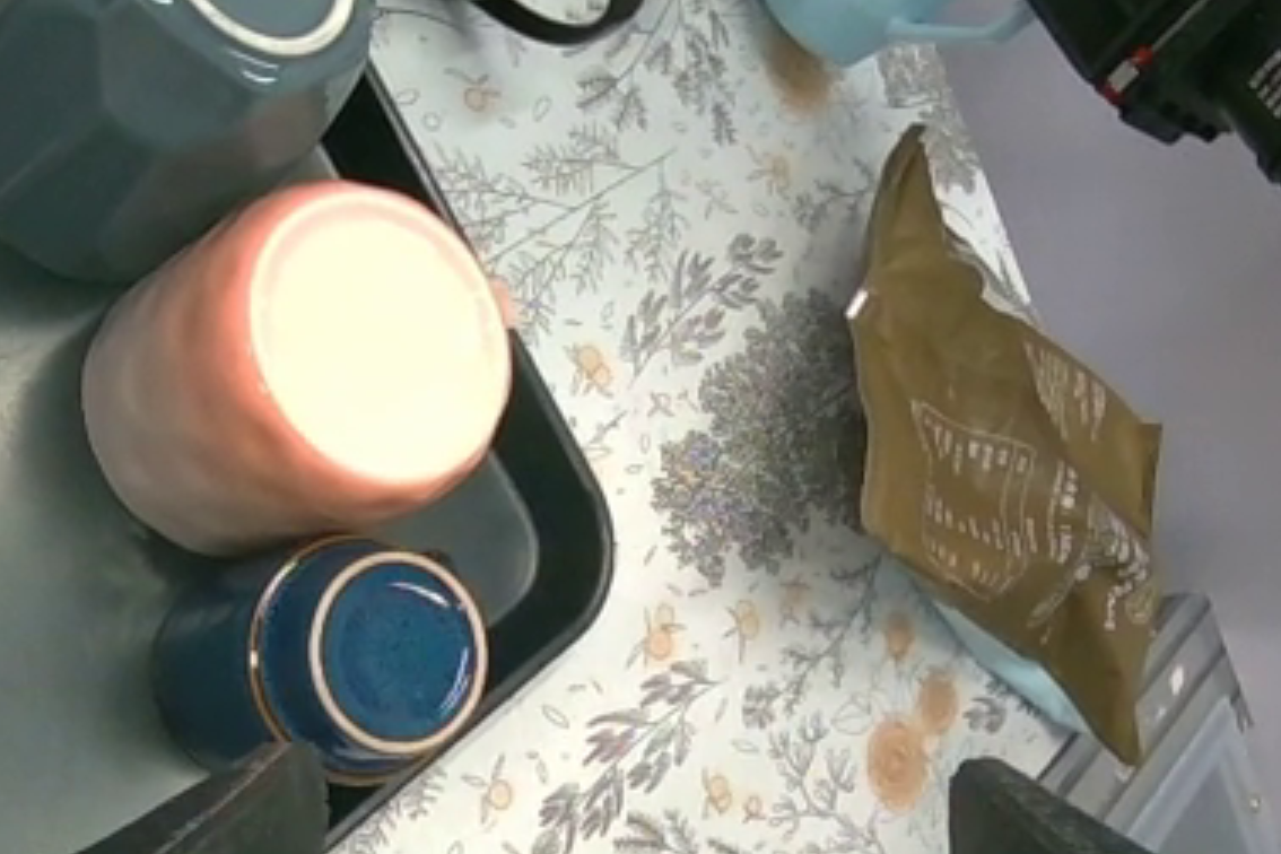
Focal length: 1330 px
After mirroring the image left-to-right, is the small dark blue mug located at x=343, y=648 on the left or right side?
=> Right
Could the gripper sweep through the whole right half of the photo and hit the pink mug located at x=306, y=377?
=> No
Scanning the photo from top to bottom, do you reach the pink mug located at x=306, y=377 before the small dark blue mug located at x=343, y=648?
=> Yes
